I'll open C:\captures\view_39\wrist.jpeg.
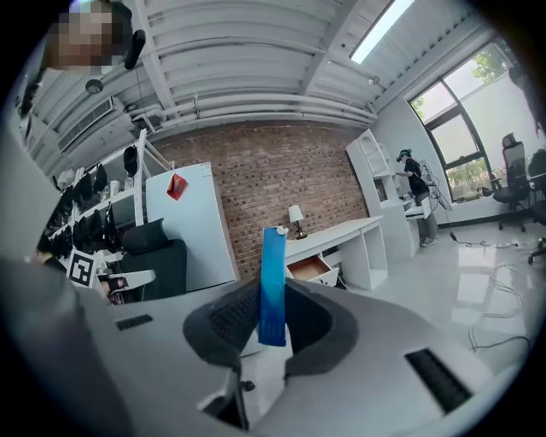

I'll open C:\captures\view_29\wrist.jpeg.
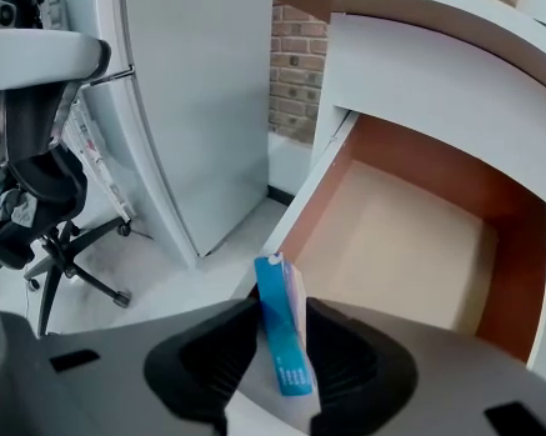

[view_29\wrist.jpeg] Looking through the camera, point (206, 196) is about 62 centimetres away.
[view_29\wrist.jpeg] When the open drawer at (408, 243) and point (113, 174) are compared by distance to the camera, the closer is the open drawer at (408, 243).
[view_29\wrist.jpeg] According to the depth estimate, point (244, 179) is 77 centimetres from the camera.
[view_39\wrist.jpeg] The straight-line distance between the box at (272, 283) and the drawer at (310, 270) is 103 centimetres.
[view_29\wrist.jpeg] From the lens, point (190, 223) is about 60 centimetres away.
